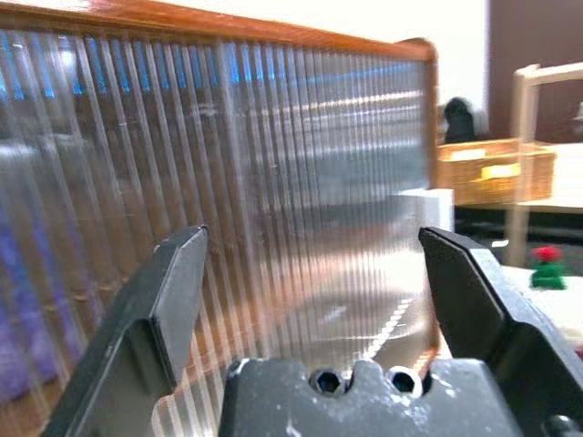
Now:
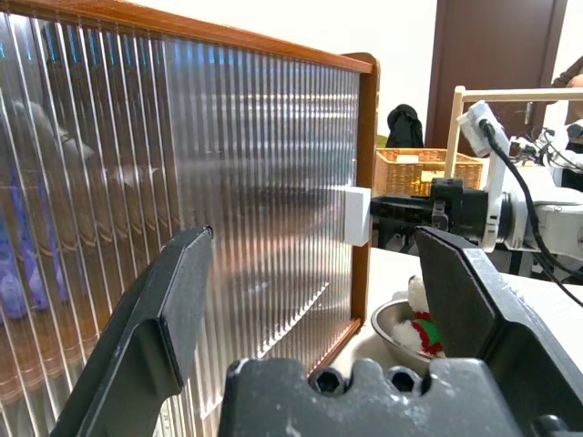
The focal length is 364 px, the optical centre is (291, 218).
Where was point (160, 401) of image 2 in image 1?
on the gripper
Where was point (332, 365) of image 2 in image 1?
hidden
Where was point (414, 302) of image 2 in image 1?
hidden
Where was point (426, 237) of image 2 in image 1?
on the gripper
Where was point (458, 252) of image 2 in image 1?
on the gripper
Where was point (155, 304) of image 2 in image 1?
on the gripper
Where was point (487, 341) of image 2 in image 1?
on the gripper
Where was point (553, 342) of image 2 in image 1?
on the gripper
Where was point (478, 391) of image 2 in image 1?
on the gripper
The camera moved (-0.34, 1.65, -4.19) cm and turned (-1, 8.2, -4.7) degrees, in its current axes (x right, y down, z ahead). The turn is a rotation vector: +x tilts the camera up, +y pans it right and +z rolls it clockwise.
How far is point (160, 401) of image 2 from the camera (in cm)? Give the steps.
Match in image 1: it moves with the camera, so can't triangulate
Depth ≈ 7.4 cm
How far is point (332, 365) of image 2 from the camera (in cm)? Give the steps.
Match in image 1: hidden, so can't triangulate
Depth ≈ 39.2 cm
